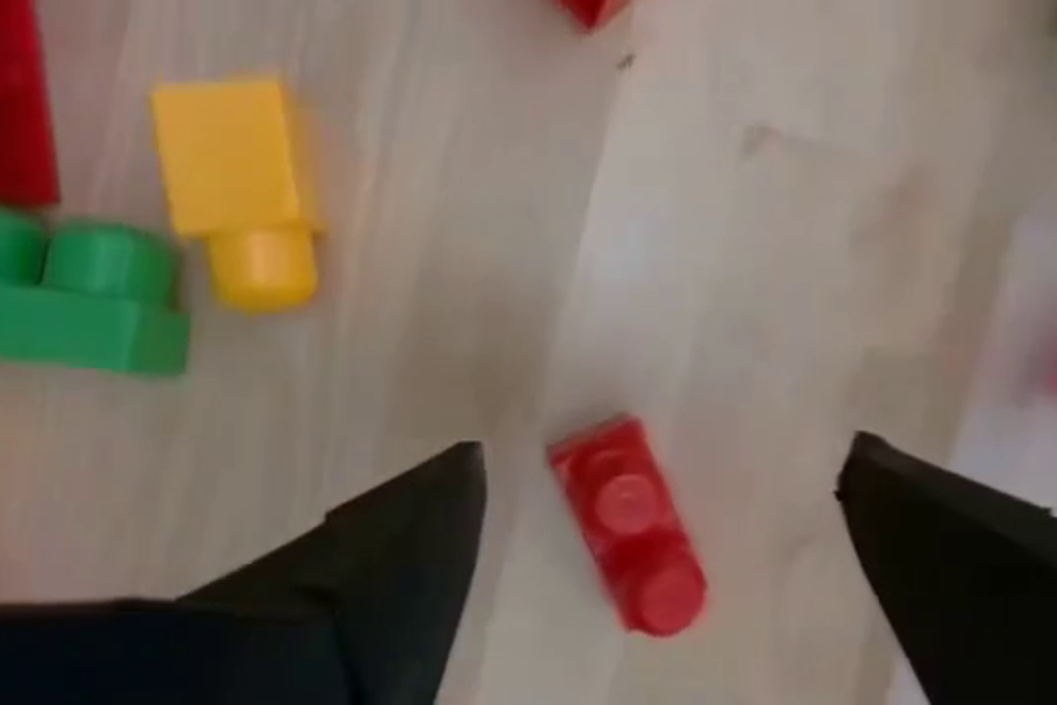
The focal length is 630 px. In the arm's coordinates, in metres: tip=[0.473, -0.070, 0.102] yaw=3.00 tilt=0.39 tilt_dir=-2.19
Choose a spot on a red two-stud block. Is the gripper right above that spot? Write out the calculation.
Red two-stud block: pixel (603, 463)
Going straight down, the gripper lands at: (573, 407)
Error right in the image ~ 0.006 m
Error up in the image ~ -0.014 m
Image right, in the arm's axes = (cos(yaw), sin(yaw)) = (cos(3.00), sin(3.00)) = (-0.990, 0.141)
Image up, in the arm's axes = (-sin(yaw), cos(yaw)) = (-0.141, -0.990)
Move = error right * image right + error up * image up = 0.006 * (-0.990, 0.141) + (-0.014) * (-0.141, -0.990) = (-0.004, 0.015) m
Target = tip + move = (0.473, -0.070) + (-0.004, 0.015) = (0.469, -0.055) m
Distance to move = sqrt((-0.004)**2 + 0.015**2) = 0.016 m
Lined up (within 0.02 m)? 0.016 < 0.02, so yes
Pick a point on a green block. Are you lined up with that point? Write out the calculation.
Green block: pixel (73, 292)
Going straight down, the gripper lands at: (573, 407)
Error right in the image ~ -0.129 m
Error up in the image ~ 0.033 m
Image right, in the arm's axes = (cos(yaw), sin(yaw)) = (cos(3.00), sin(3.00)) = (-0.990, 0.141)
Image up, in the arm's axes = (-sin(yaw), cos(yaw)) = (-0.141, -0.990)
Move = error right * image right + error up * image up = -0.129 * (-0.990, 0.141) + 0.033 * (-0.141, -0.990) = (0.123, -0.051) m
Target = tip + move = (0.473, -0.070) + (0.123, -0.051) = (0.596, -0.121) m
Distance to move = sqrt(0.123**2 + (-0.051)**2) = 0.133 m
Lined up (within 0.02 m)? 0.133 >= 0.02, so no
